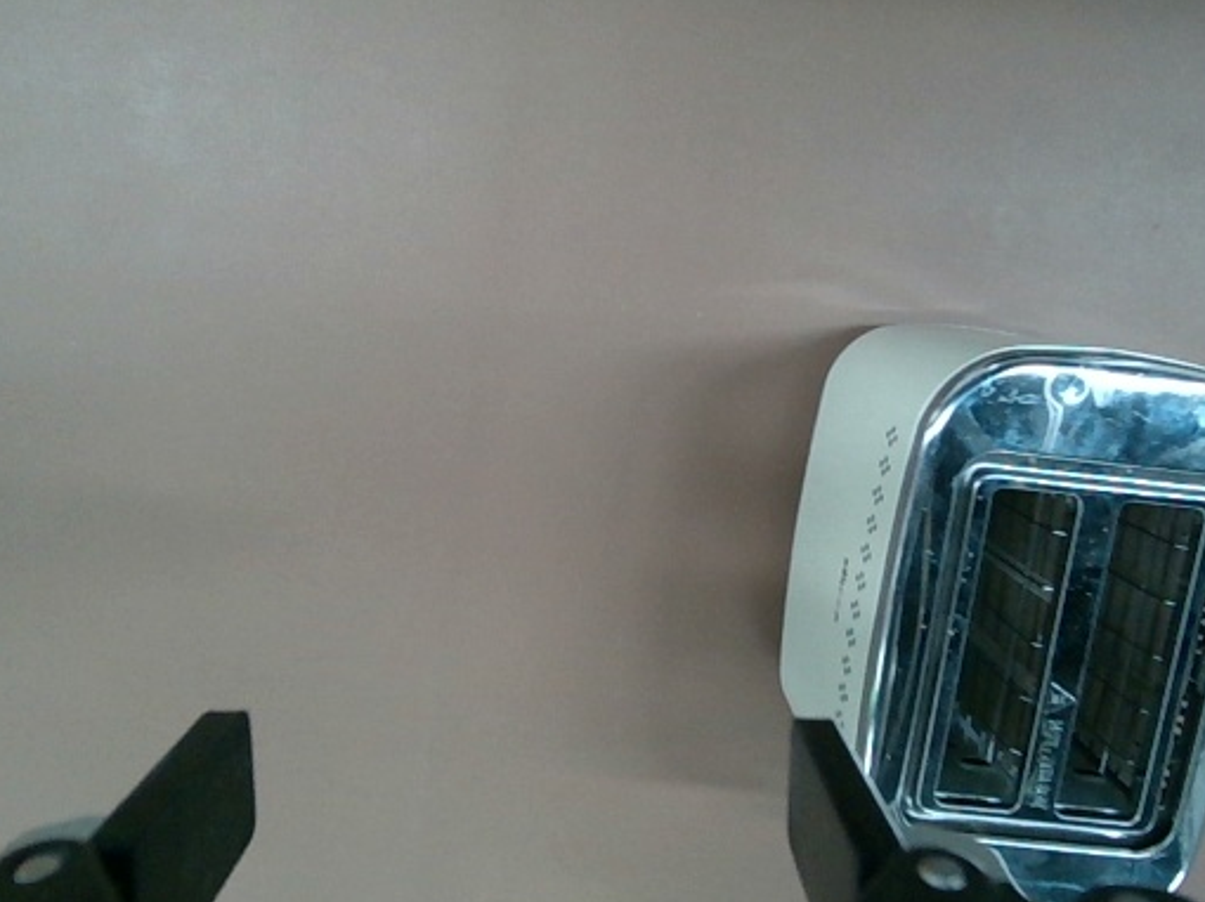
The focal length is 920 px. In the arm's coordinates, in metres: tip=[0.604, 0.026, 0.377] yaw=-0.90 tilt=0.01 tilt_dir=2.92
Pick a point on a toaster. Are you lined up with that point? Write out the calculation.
Toaster: at (1033, 603)
Going straight down, the gripper lands at: (572, 427)
Offset right in the image ≈ 0.195 m
Offset up in the image ≈ -0.052 m
Image right, in the arm's axes = (cos(yaw), sin(yaw)) = (cos(-0.90), sin(-0.90)) = (0.622, -0.783)
Image up, in the arm's axes = (-sin(yaw), cos(yaw)) = (0.783, 0.622)
Move = offset right × image right + offset up × image up = 0.195 × (0.622, -0.783) + (-0.052) × (0.783, 0.622) = (0.081, -0.185) m
New position = tip + move = (0.604, 0.026) + (0.081, -0.185) = (0.685, -0.159) m
Length of the move = √(0.081² + (-0.185)²) = 0.202 m
Lined up (within 0.02 m)? 0.202 ≥ 0.02, so no
